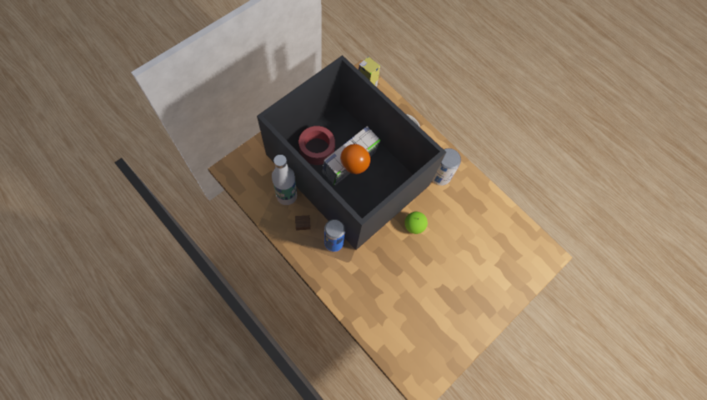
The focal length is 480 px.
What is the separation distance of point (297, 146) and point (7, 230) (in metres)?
1.399

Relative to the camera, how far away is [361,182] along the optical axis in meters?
1.423

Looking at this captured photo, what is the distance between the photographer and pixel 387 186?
1.424 metres

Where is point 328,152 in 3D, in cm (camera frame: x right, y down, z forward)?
(-7.4, -14.0, 140.1)

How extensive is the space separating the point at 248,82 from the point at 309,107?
0.361m

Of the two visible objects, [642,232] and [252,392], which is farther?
[642,232]

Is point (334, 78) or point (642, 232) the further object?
point (642, 232)

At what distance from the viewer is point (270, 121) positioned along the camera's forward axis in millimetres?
1286

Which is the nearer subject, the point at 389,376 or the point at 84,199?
the point at 389,376

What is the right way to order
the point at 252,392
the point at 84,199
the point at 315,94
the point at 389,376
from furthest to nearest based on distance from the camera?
1. the point at 84,199
2. the point at 252,392
3. the point at 315,94
4. the point at 389,376

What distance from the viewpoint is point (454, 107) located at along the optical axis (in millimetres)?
2338

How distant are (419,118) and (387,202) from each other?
0.457 metres

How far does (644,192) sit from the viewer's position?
2223 millimetres

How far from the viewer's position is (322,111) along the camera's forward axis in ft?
4.825

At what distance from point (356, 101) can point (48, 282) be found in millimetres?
1466

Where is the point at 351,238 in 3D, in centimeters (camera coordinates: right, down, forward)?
(-0.6, 10.6, 130.3)

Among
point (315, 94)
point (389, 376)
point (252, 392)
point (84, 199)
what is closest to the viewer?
point (389, 376)

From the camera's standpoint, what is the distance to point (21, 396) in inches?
69.30

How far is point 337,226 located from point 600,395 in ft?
4.569

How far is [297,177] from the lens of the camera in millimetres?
1331

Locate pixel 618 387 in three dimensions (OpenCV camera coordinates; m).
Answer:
(1.049, 0.741, 1.895)

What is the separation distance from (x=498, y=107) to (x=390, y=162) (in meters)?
1.129

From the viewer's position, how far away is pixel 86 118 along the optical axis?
2.197 metres
